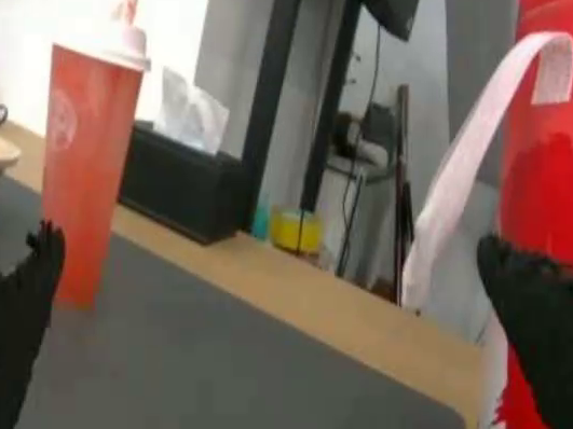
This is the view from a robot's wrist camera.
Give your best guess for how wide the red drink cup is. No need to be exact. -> Something like 7 cm.
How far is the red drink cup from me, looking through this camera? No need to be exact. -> It's 42 cm away.
